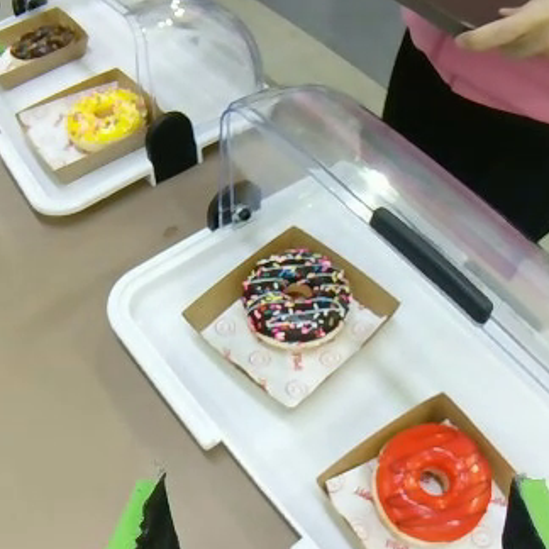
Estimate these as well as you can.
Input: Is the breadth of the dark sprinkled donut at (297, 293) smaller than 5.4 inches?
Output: yes
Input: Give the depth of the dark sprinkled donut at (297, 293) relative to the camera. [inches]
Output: 20.5 inches
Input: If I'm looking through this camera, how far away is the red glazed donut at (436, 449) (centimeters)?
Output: 45.2 centimeters
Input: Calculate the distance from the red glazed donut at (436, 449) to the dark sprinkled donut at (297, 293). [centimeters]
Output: 17.5 centimeters
